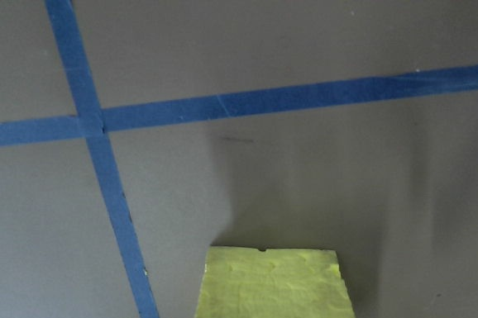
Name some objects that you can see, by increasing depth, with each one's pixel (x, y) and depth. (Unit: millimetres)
- blue tape: [60, 12]; 145 mm
- blue tape: [50, 129]; 164 mm

